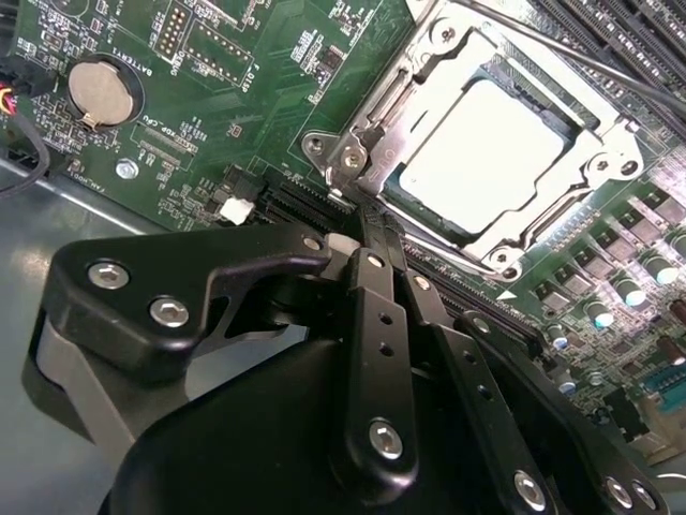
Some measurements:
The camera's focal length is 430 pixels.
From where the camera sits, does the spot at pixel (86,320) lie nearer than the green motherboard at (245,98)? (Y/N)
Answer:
Y
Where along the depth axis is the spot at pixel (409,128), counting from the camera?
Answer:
Roughly 0.135 metres.
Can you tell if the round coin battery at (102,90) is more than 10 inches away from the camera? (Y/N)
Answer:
N
